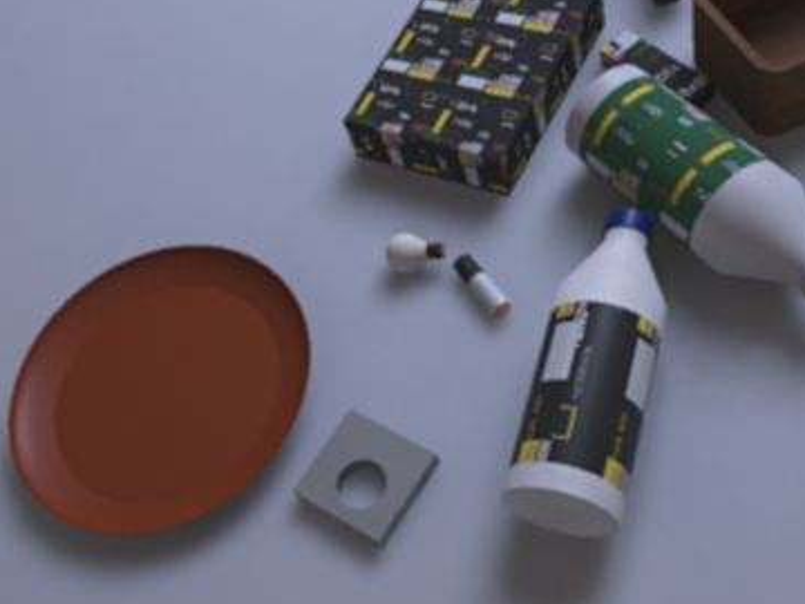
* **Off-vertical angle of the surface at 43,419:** 70 deg
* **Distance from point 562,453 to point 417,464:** 11cm
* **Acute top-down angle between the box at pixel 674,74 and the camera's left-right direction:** 52 deg
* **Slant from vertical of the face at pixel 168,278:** 69 deg
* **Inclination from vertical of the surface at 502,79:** 90 deg
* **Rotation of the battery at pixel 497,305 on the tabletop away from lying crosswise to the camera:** 59 deg
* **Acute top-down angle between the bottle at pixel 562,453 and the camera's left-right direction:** 73 deg
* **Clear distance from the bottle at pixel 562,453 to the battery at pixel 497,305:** 4cm
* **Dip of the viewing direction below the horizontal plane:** 55 deg
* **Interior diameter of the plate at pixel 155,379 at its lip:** 22cm
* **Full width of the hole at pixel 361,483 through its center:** 3cm
